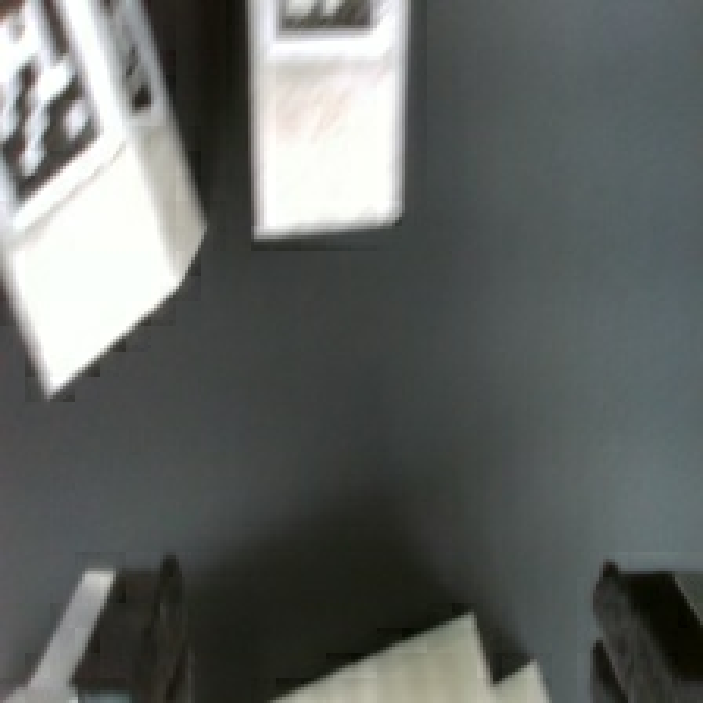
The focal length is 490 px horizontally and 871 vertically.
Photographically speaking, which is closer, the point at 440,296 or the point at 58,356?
the point at 58,356

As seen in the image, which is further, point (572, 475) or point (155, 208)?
point (572, 475)

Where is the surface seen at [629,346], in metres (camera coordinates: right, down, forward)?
(0.084, 0.000, 0.154)

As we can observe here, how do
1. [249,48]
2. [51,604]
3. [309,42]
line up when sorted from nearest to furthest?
[309,42] < [249,48] < [51,604]

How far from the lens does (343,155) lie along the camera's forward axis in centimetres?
10.3

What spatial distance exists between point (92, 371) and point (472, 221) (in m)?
0.108

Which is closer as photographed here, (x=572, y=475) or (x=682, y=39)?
(x=682, y=39)

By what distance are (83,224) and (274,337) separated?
52 millimetres

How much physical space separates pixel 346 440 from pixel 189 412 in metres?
0.045

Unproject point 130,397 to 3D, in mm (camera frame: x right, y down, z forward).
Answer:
(-63, 8, 139)

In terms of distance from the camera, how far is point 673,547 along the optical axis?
0.170 m

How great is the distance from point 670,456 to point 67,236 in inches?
6.95

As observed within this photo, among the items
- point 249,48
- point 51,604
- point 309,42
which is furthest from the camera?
point 51,604

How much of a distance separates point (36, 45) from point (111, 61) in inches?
0.52

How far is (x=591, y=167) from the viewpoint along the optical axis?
0.143 meters

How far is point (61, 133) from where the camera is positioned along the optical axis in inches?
3.86

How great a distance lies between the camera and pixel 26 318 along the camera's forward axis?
0.342ft

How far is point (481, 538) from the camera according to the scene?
160mm

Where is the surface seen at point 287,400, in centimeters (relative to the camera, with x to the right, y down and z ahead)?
(-2.0, 0.9, 14.4)

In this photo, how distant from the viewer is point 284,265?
0.137 metres

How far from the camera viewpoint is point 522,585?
0.542ft

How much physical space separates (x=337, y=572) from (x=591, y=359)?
0.087 meters

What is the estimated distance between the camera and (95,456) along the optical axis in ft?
0.462
